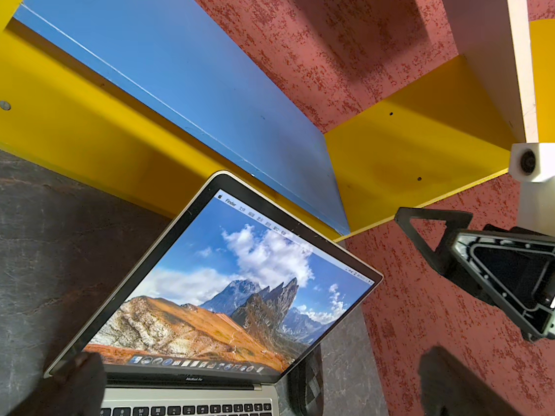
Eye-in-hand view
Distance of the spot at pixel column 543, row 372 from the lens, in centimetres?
71.0 centimetres.

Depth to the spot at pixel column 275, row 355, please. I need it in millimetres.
424 millimetres.

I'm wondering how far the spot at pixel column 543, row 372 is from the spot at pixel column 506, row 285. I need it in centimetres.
62.4 centimetres.

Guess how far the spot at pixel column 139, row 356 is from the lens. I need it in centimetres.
29.8 centimetres.

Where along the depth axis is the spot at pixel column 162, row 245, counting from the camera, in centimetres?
23.2 centimetres.

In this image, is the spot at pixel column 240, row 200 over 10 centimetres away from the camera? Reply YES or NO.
YES.

